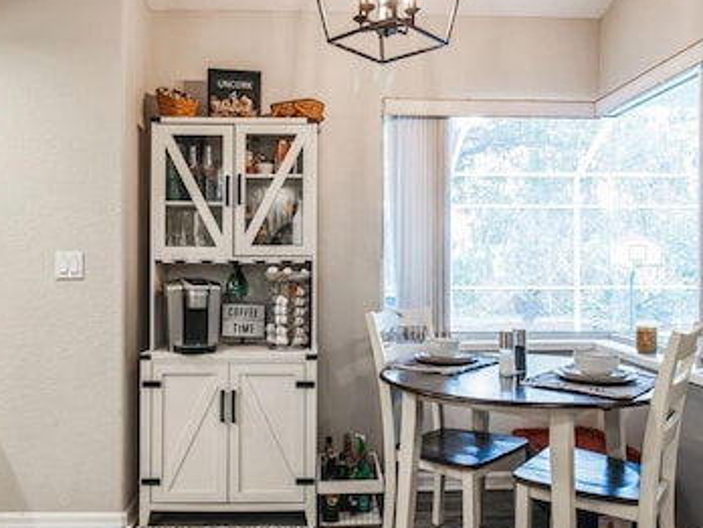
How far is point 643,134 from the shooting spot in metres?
3.50

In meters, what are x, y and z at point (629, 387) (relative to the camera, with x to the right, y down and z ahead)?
(0.97, 0.43, 2.32)

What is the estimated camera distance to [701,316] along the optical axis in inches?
108

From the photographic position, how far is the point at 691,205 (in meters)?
3.24

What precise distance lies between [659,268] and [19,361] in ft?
10.3

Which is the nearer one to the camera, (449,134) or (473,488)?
(473,488)

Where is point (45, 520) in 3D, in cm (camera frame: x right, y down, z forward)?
(-138, 116, 289)

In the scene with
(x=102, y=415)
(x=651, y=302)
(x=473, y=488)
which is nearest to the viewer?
(x=473, y=488)

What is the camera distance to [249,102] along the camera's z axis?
3.32 m

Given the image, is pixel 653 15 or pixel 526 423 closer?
pixel 653 15

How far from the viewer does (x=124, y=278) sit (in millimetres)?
2948

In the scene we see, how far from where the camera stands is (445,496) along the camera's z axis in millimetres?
3403

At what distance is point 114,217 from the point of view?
9.61 ft

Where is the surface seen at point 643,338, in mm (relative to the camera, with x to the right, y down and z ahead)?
(1371, 354, 3122)

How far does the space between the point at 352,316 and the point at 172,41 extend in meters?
1.78

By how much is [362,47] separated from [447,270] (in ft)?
4.27

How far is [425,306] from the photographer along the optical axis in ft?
11.7

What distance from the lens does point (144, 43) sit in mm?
3365

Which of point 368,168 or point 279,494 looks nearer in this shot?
point 279,494

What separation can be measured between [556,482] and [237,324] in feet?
5.89

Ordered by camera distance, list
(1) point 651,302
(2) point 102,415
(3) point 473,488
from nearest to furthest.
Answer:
1. (3) point 473,488
2. (2) point 102,415
3. (1) point 651,302

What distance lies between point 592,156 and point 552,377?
173 centimetres

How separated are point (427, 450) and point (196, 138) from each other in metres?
1.82
